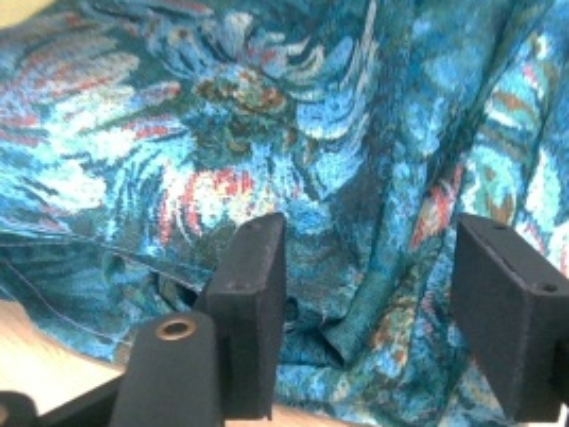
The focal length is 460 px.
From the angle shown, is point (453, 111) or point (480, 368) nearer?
point (480, 368)

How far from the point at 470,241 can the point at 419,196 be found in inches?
1.80

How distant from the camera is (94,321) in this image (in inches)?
5.38

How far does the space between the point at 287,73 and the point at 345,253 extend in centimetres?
7.0

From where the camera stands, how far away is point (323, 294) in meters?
0.12

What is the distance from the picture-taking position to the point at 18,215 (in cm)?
12.3

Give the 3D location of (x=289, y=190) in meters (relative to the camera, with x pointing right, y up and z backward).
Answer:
(0.002, 0.007, -0.134)

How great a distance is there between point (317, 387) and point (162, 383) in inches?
2.38

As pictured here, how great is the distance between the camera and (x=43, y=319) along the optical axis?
0.14m

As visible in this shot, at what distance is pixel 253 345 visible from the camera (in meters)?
0.07

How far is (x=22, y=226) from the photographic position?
0.12m

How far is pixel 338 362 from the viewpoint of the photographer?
0.11 m

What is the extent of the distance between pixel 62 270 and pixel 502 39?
15.8cm

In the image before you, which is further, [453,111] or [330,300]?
[453,111]

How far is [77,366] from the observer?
13.8cm

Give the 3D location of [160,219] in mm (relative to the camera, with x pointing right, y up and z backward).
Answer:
(-33, -2, -127)

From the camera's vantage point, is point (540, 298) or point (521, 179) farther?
point (521, 179)

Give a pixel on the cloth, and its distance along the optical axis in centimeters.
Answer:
[357, 183], 13.1 centimeters
